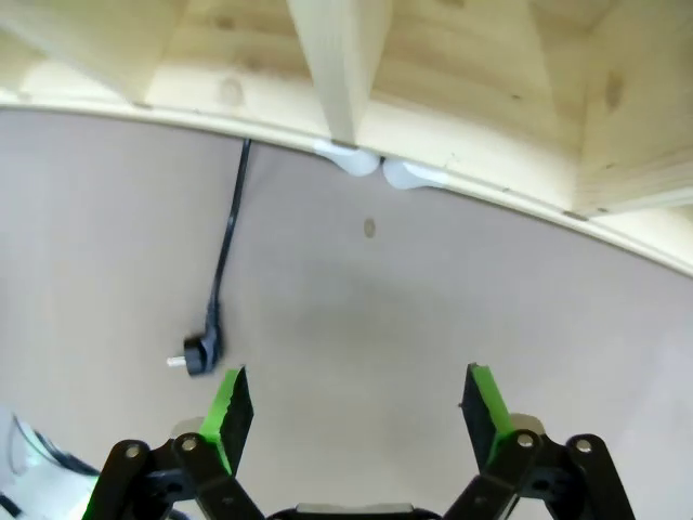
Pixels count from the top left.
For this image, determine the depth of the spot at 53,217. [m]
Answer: 0.366
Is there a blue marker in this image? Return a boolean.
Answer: false
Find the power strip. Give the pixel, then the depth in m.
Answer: not visible
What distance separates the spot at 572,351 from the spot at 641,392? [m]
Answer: 0.118
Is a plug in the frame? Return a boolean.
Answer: true
